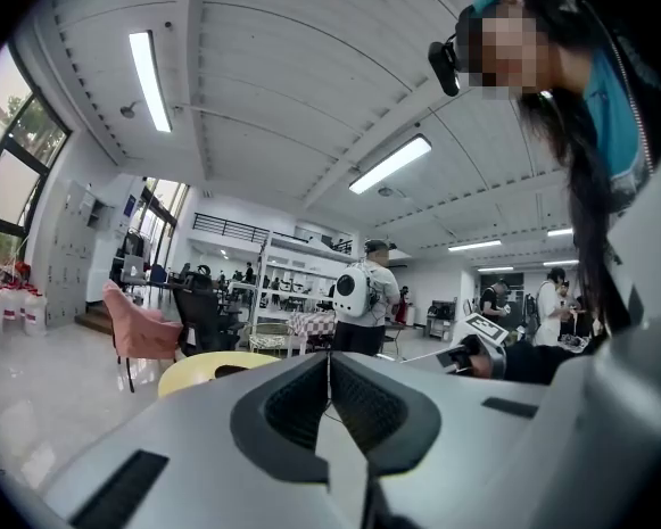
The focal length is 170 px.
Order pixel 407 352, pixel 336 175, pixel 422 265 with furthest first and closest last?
1. pixel 422 265
2. pixel 407 352
3. pixel 336 175

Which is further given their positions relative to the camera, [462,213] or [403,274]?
[403,274]

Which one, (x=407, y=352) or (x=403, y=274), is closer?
(x=407, y=352)

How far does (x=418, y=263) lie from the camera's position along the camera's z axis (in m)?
5.778

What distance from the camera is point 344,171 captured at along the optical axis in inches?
83.00

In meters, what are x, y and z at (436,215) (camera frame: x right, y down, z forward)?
(1.993, -0.930, 2.925)

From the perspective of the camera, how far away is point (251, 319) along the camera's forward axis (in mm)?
2459

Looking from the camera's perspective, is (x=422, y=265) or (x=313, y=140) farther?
(x=422, y=265)

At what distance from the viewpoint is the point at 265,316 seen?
2.346 m

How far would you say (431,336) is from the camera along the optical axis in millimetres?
5103

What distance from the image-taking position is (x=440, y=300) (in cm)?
500.3

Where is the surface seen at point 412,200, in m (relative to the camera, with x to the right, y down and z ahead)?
(1.291, -1.008, 2.504)

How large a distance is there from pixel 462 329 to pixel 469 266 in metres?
6.466

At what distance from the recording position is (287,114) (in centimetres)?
148.2

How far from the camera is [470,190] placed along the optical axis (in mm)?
2165

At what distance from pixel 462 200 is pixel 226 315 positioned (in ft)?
13.008

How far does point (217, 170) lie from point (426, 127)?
10.206 ft

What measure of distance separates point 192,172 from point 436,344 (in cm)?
696.2

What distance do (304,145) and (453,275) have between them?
215.68 inches

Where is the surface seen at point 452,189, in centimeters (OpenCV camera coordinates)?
(190.4, -118.2, 227.8)

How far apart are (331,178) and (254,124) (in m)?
1.248

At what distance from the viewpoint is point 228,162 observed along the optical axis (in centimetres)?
225.7

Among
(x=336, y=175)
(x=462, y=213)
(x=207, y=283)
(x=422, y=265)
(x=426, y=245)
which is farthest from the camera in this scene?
(x=422, y=265)
